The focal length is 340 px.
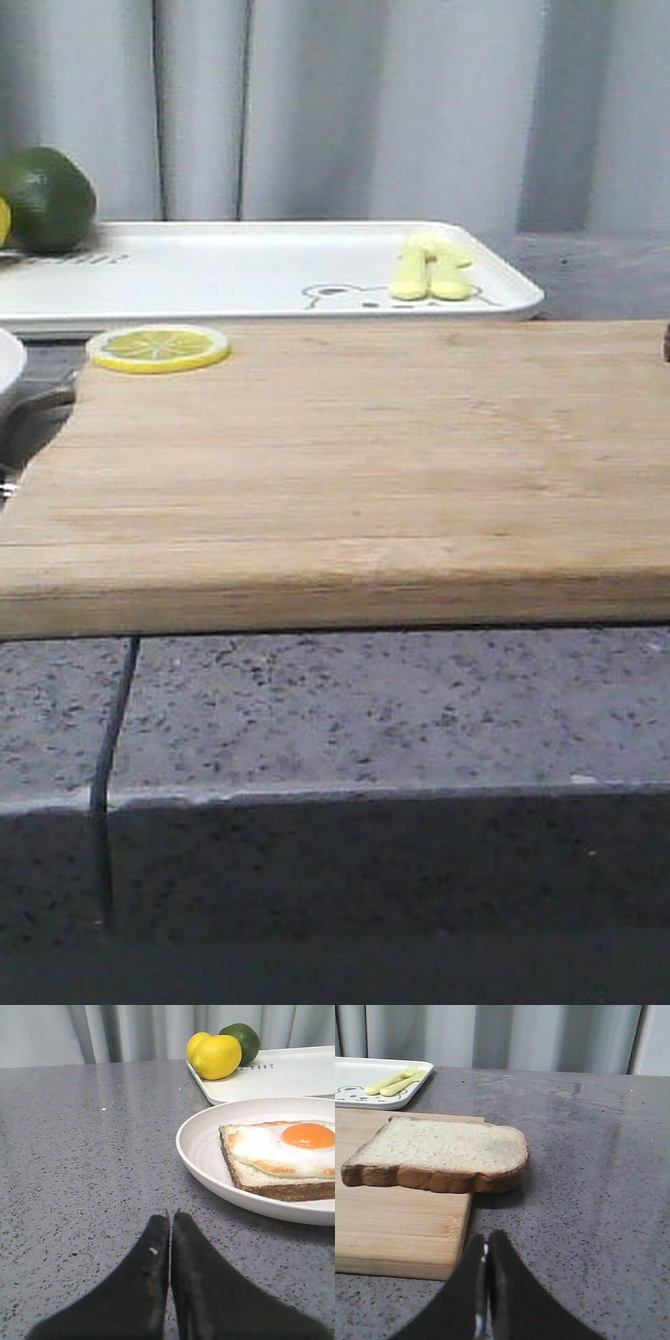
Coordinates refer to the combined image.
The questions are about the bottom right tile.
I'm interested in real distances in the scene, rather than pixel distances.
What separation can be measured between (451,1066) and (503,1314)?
73.6 cm

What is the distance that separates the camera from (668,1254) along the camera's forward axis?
0.241m

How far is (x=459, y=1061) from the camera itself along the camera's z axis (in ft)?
2.421

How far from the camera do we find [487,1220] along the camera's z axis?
0.261 m

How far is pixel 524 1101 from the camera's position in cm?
52.7

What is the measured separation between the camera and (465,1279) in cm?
8.3

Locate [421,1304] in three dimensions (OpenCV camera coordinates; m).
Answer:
(-0.044, 0.072, 0.190)

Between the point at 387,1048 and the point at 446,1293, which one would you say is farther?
the point at 387,1048

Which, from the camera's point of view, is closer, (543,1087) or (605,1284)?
(605,1284)

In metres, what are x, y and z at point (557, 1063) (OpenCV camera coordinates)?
(0.115, -0.231, 0.729)

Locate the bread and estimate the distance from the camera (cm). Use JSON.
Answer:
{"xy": [438, 1153], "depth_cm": 28.1}

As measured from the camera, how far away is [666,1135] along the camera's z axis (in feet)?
1.417

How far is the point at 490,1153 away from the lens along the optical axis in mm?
288

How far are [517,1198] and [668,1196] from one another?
0.429 ft

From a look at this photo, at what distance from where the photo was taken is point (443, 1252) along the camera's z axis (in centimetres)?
20.3

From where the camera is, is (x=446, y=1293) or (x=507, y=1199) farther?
(x=507, y=1199)

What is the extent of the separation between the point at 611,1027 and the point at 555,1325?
2.391 feet

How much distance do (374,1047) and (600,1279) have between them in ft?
2.216
